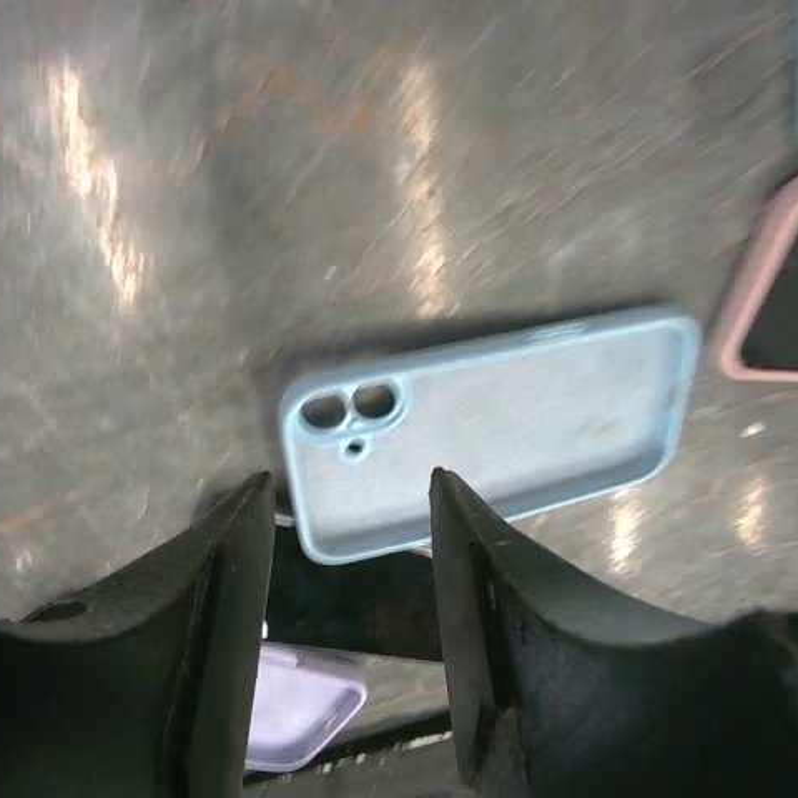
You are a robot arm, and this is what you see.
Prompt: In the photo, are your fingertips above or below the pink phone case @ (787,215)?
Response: below

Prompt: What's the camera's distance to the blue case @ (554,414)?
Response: approx. 251 mm

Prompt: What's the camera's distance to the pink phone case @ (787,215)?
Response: approx. 213 mm

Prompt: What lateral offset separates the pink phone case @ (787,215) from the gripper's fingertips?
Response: 143 mm to the right

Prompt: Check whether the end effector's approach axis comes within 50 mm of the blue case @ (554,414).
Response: nope

